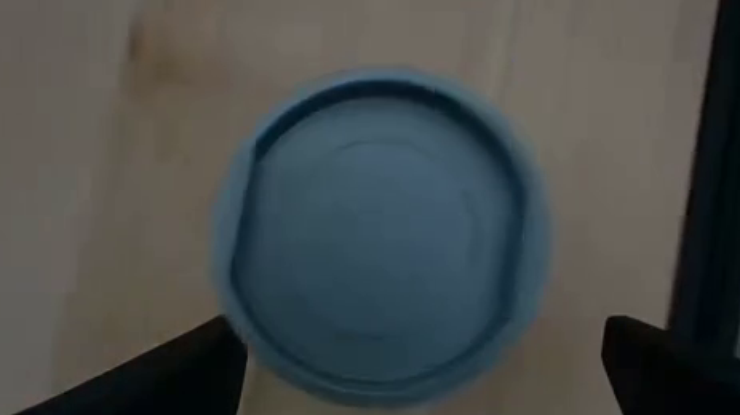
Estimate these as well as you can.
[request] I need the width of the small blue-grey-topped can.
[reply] 6.6 cm
